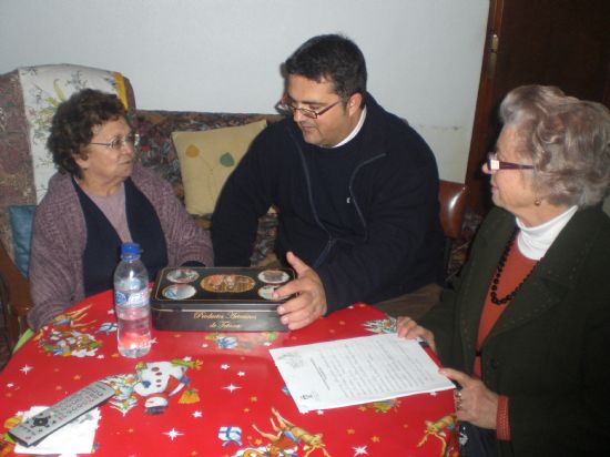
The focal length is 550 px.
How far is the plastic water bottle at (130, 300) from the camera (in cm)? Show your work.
Opposite edges: (130, 242), (134, 358)
Real span ≈ 26.8 cm
Apparent span = √((134 − 130)² + (358 − 242)²) = 116 px
Depth = focal length × real span / apparent span = 550 × 26.8 / 116 = 127.1 cm
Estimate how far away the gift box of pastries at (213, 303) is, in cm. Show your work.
Opposite edges: (150, 302), (280, 302)
Real span ≈ 31.5 cm
Apparent span = 280 − 150 = 130 px
Depth = focal length × real span / apparent span = 550 × 31.5 / 130 = 133.3 cm
